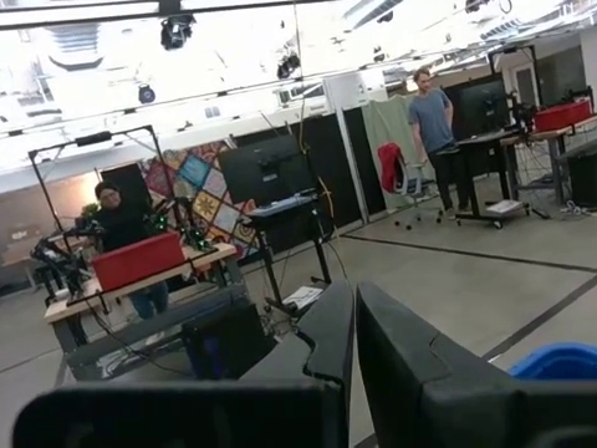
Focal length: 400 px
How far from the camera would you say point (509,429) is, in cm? approximately 3.6 centimetres
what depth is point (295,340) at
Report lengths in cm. approximately 6.9 centimetres
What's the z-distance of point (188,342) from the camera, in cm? approximately 254.3 centimetres
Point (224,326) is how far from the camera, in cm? approximately 265.8 centimetres
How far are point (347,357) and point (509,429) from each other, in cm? approximately 3.3 centimetres
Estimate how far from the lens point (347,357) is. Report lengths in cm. approximately 6.7 centimetres
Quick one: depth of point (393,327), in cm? approximately 7.5 centimetres
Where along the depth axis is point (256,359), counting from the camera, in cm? approximately 276.7 centimetres
